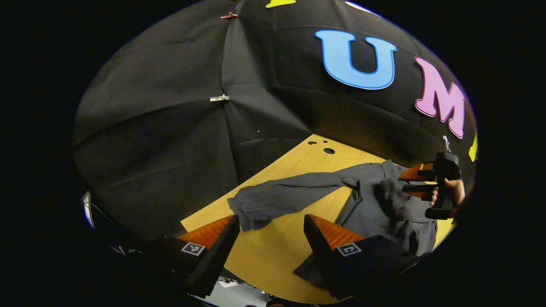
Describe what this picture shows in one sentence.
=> A fisheye view shows a dark gray garment on a wooden table in front of a black backdrop with colorful letters, with gripper jaws in the foreground and another gripper at the right.
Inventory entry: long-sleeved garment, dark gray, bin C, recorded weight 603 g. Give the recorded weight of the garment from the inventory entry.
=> The recorded weight is 603 g.
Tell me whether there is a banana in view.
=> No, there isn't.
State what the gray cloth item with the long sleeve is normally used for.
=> Wearing on the upper body
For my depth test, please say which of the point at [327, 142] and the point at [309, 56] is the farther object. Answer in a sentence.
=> Measured from the camera, the farther of the point at [327, 142] and the point at [309, 56] is the point at [327, 142].
